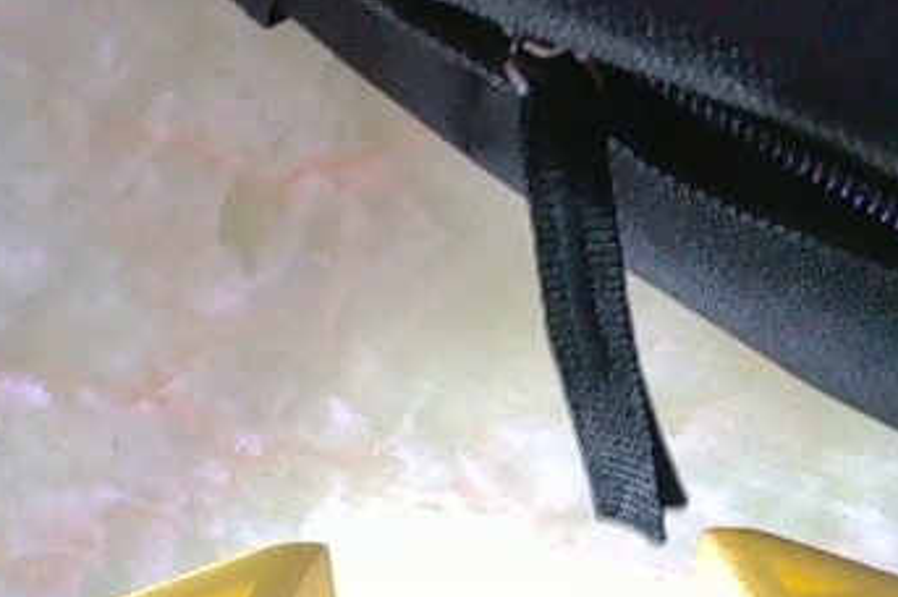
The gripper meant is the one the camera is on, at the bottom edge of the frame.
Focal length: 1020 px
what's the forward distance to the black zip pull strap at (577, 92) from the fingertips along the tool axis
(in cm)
The black zip pull strap at (577, 92) is 3.3 cm ahead.
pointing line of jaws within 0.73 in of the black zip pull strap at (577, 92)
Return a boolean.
false
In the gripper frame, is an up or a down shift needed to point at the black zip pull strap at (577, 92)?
In gripper coordinates, pointing straight at the black zip pull strap at (577, 92) requires the gripper to move up.
